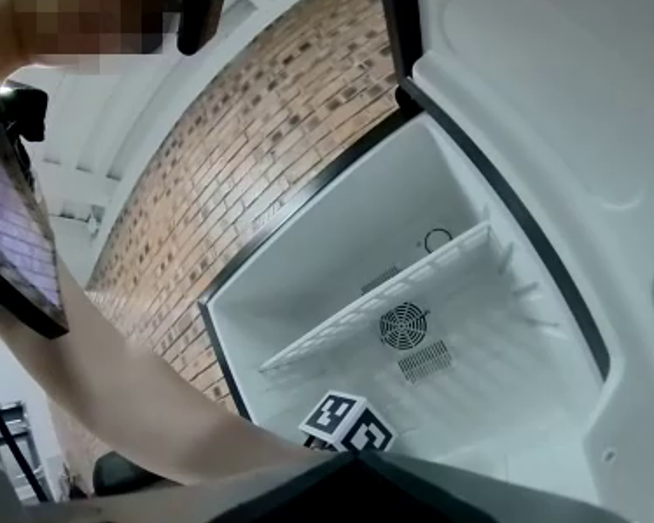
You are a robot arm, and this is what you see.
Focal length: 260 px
depth to the point at (438, 373):
37.8 centimeters
more distant of the point at (240, 105) / the point at (422, 453):
the point at (240, 105)
the point at (373, 182) range from camera:
29.9 centimeters
